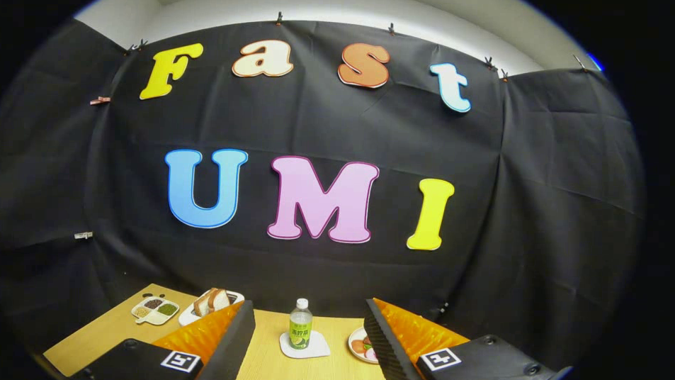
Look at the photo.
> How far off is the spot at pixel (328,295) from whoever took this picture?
78.5 cm
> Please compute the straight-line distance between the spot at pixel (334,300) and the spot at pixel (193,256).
57.9 cm
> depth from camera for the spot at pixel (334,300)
79.0 cm
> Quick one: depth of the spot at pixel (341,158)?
76.0 cm
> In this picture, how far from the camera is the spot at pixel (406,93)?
78.4 cm
